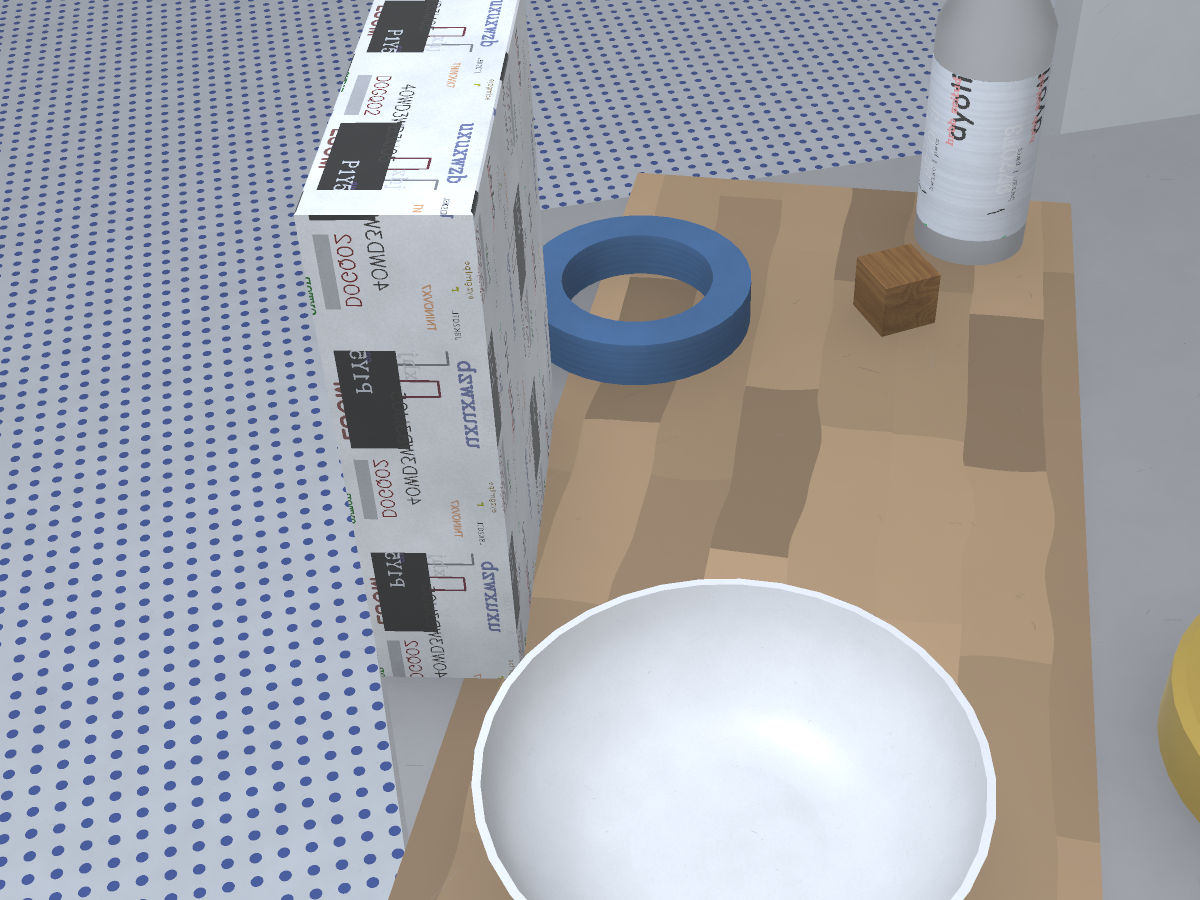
Find out if pixel 1005,218 is farther than 39 centimetres from the camera
Answer yes or no.
Answer:
yes
How far from the box at 436,328 is the cube at 896,289?
Answer:
around 32.6 centimetres
Please determine whether pixel 155,497 is closer to the camera than the box at 436,328. Answer yes or no.
Answer:
no
What's the camera's distance to the cube at 896,289?
Answer:
around 77.3 centimetres
Pixel 660,842 is how far from the camera?
Answer:
around 56.3 centimetres
Which of the two, pixel 495,574 or pixel 43,142, is further from the camera?
Answer:
pixel 43,142
how far is pixel 1005,218 from pixel 970,811 in real life
Answer:
around 38.6 centimetres
From where this photo was taken, how far away is pixel 561,802?
Answer:
around 56.7 centimetres
